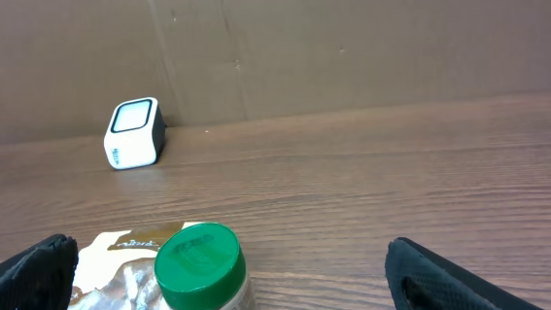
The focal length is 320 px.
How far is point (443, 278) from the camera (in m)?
0.071
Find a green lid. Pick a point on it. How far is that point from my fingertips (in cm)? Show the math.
Where the fingertips would meet: at (236, 252), depth ≈ 9.5 cm
Green lid: at (199, 267), depth ≈ 22.0 cm
Ahead = object depth - fingertip depth = 22.0 - 9.5 = 12.5 cm
Right of the fingertips ≈ -2.6 cm
Down from the fingertips ≈ 5.7 cm
Total distance = √(ahead² + right² + down²) = √(12.5² + (-2.6)² + 5.7²) = 14.0 cm
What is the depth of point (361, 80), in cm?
58.3
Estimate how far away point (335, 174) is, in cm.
43.2
